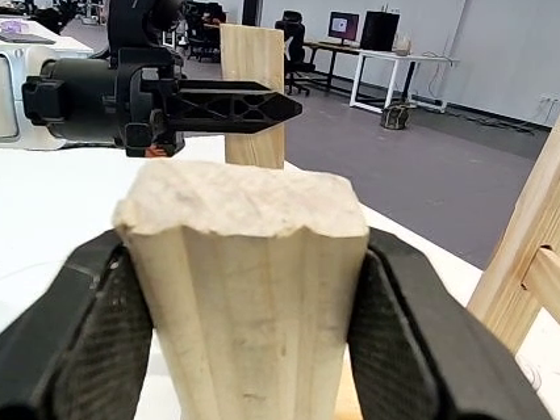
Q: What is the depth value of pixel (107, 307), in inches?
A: Estimated at 2.5 in.
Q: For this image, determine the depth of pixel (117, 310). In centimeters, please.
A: About 6.8 cm from the camera.
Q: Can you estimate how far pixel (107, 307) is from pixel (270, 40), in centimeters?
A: 17.9 cm
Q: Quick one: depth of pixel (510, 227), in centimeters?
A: Maybe 24.0 cm.
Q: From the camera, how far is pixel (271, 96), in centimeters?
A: Roughly 21.0 cm from the viewpoint.
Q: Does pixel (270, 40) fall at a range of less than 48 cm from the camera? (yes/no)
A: yes
